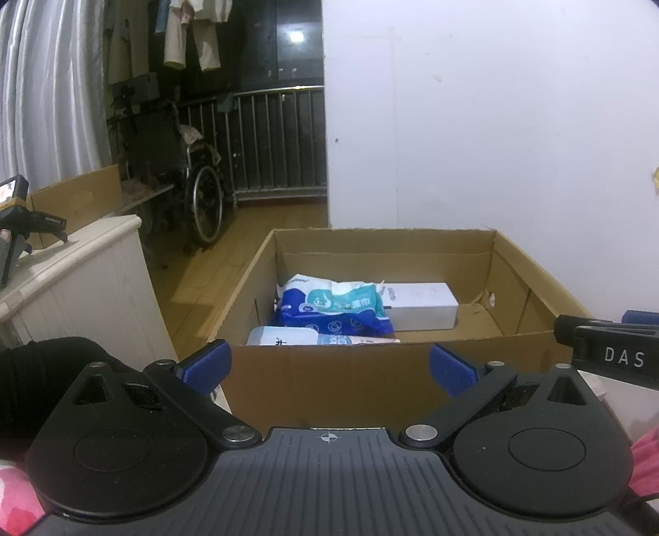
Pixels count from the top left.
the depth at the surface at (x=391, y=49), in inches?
It's roughly 31.3 in from the lens.
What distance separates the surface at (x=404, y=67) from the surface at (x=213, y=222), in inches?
That's roughly 56.7 in.
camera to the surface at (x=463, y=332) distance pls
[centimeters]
The camera is 38.7 cm from the surface at (x=463, y=332).
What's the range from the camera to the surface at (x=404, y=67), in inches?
It's 32.3 in away.
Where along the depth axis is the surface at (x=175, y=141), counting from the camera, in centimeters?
The surface at (x=175, y=141) sits about 143.5 cm away.
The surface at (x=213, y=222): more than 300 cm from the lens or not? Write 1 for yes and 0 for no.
0
